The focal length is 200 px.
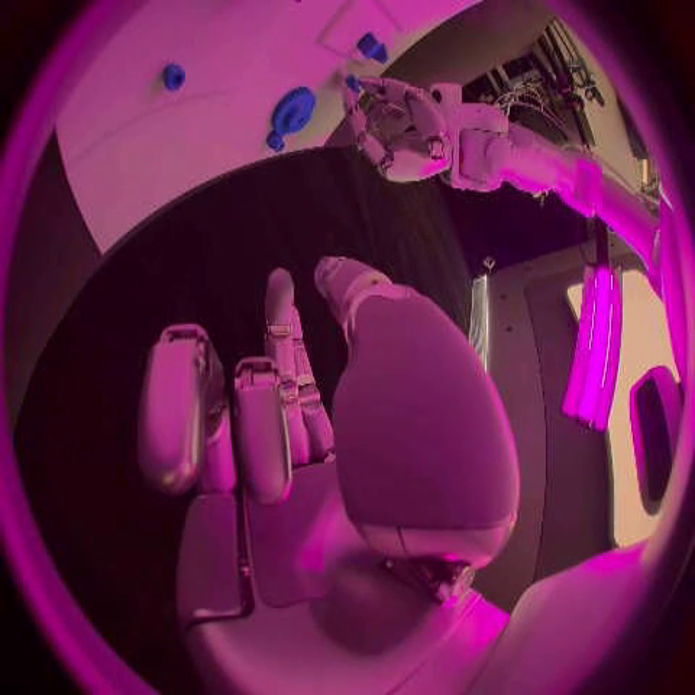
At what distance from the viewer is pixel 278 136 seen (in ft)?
0.610

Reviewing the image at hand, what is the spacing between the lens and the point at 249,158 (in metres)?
0.199

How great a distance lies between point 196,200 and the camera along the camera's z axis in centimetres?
16.7

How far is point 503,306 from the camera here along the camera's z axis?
1.937 meters

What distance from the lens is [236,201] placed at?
20.5cm

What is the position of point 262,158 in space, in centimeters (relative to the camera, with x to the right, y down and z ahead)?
(-11.8, -22.0, 22.0)

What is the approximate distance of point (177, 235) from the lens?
0.517 ft

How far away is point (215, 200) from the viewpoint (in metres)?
0.184

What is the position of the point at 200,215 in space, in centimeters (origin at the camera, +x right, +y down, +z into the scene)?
(-16.9, -12.4, 17.3)

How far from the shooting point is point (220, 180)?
185 mm

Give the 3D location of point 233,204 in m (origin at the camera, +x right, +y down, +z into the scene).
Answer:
(-0.142, -0.146, 0.203)

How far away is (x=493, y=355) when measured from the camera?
70.71 inches
